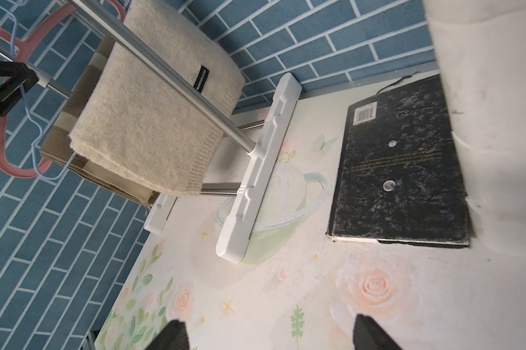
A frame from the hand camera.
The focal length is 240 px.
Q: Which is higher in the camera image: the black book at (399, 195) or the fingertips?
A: The black book at (399, 195)
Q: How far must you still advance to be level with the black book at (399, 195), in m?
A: About 0.194 metres
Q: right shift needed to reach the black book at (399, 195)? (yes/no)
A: Yes
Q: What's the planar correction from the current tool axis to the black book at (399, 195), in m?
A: 0.158 metres right, 0.049 metres down
